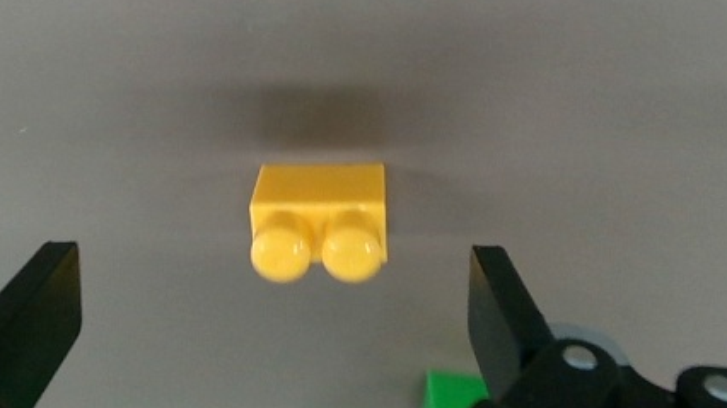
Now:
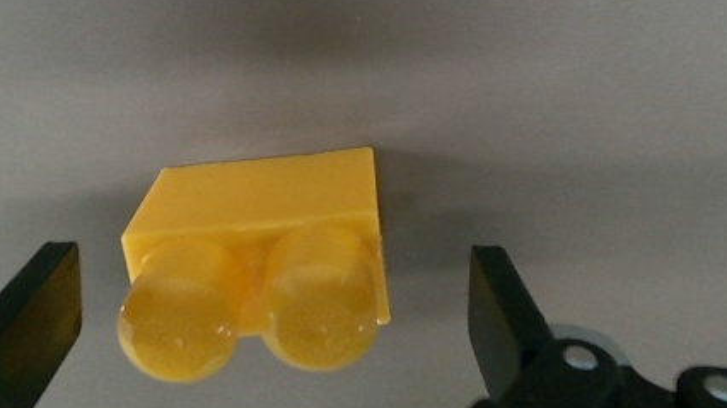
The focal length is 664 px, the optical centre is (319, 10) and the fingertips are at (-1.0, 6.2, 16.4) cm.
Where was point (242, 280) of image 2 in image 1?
[310, 234]
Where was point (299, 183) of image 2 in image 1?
[340, 183]
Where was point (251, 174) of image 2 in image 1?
[312, 175]
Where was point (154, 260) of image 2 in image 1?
[266, 219]
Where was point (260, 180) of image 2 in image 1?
[318, 178]
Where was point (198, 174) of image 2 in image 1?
[283, 172]
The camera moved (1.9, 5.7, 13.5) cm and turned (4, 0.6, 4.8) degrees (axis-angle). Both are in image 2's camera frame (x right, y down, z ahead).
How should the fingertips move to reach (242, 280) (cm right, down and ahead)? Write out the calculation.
Match in image 1: (310, 234)
Lens distortion: small
Without the rotation = (310, 234) rotated by (-4, -0.6, -4.8) degrees = (324, 287)
Disparity in x = 324 - 242 = 82 px
Pixels from centre = 324 - 319 = 5 px
Depth = (focal length * move right - pixels from centre * move ahead) / disparity = (664 * 1.9 - 5 * 13.5) / 82 = (1261.6 - 67.5) / 82 = 1194.1 / 82 = 14.6 cm
Right of the camera = (x - centre x) * depth / focal length = (242 - 319) * 14.6 / 664 = -1.7 cm
Down from the camera = (y - centre y) * depth / focal length = (280 - 10) * 14.6 / 664 = 5.9 cm
Offset = (right, down, depth) - fingertips = (-1.7, 5.9, 14.6) - (-1.0, 6.2, 16.4) = (-0.7, -0.3, -1.8) cm
Would closing now pinch that exact spot? yes
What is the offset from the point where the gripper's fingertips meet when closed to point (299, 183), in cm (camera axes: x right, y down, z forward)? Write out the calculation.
Match in image 1: (340, 183)
Lens distortion: small
Without the rotation = (340, 183) rotated by (-4, -0.6, -4.8) degrees = (350, 231)
Disparity in x = 350 - 299 = 51 px
Pixels from centre = 350 - 319 = 31 px
Depth = (focal length * move right - pixels from centre * move ahead) / disparity = (664 * 1.9 - 31 * 13.5) / 51 = (1261.6 - 418.5) / 51 = 843.1 / 51 = 16.5 cm
Right of the camera = (x - centre x) * depth / focal length = (299 - 319) * 16.5 / 664 = -0.5 cm
Down from the camera = (y - centre y) * depth / focal length = (183 - 10) * 16.5 / 664 = 4.3 cm
Offset = (right, down, depth) - fingertips = (-0.5, 4.3, 16.5) - (-1.0, 6.2, 16.4) = (0.5, -1.9, 0.1) cm
Would closing now pinch that exact spot? no
